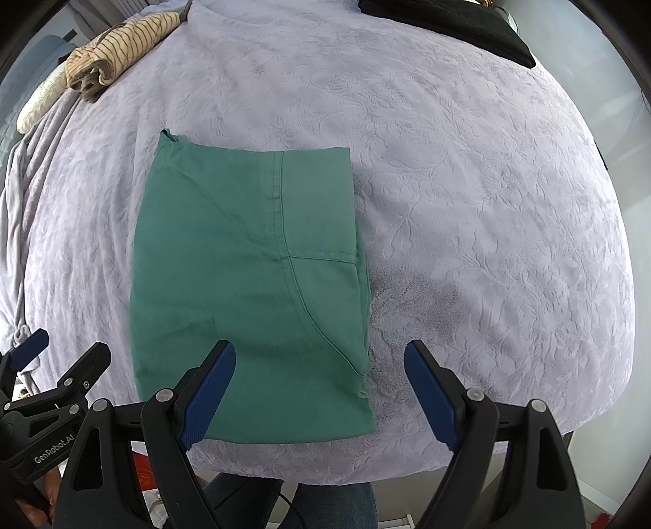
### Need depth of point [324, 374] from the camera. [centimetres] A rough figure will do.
Approximately 21 cm.

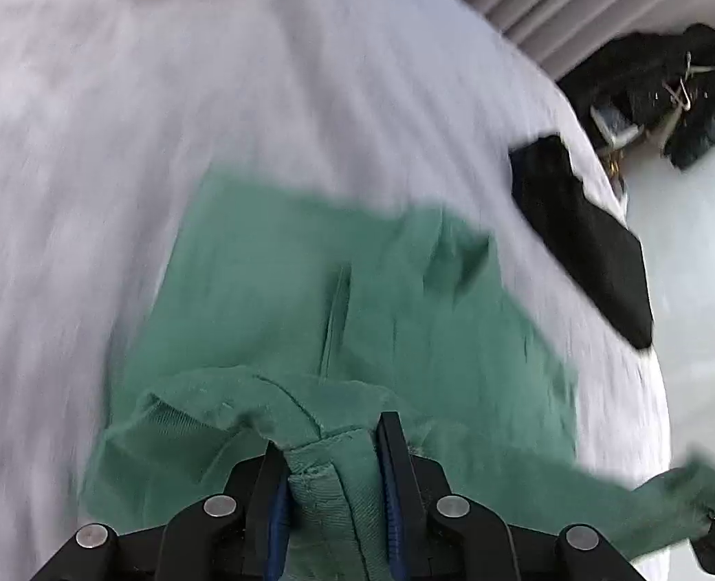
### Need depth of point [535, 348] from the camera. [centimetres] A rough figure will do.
Approximately 51 cm.

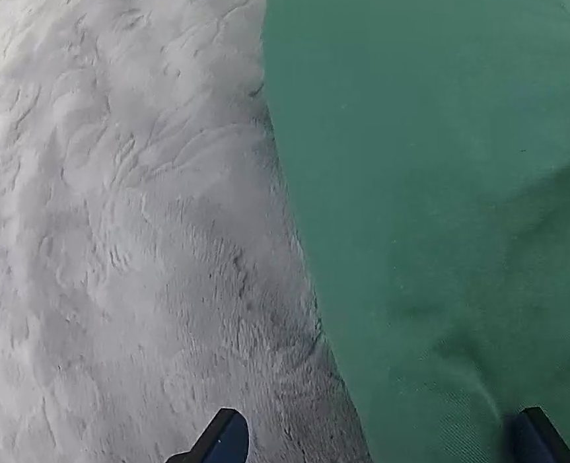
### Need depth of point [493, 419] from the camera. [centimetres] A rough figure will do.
Approximately 10 cm.

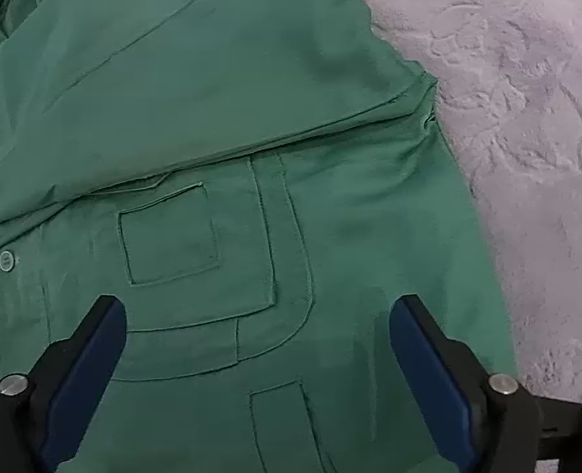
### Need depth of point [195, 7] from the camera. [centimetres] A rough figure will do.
Approximately 19 cm.

